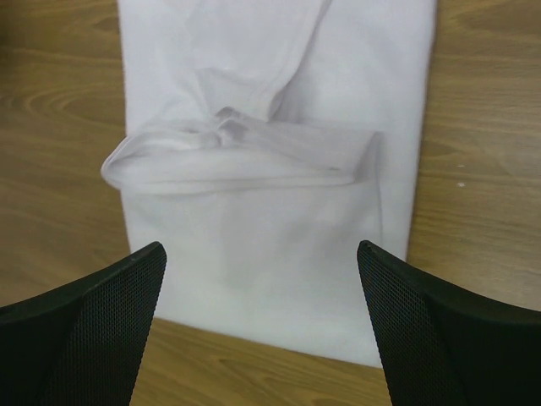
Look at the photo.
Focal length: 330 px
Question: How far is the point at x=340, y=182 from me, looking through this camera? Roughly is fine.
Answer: 22 centimeters

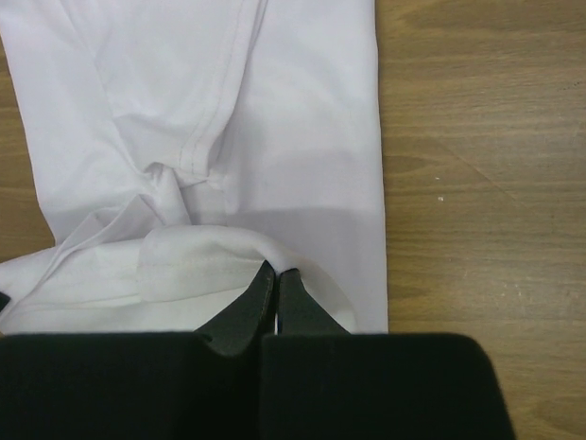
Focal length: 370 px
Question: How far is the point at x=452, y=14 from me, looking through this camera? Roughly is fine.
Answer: 18 centimeters

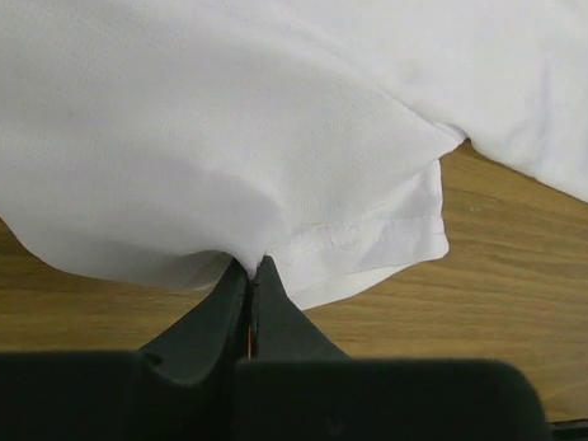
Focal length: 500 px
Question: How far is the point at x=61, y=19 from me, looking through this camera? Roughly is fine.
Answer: 12 centimeters

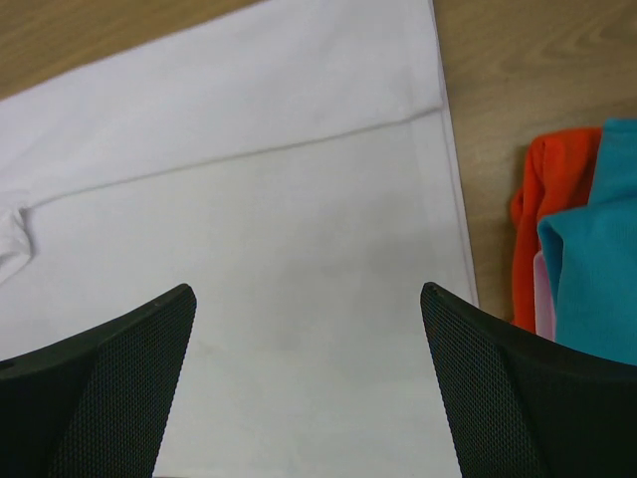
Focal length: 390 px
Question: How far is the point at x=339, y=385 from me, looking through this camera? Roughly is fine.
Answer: 28 centimeters

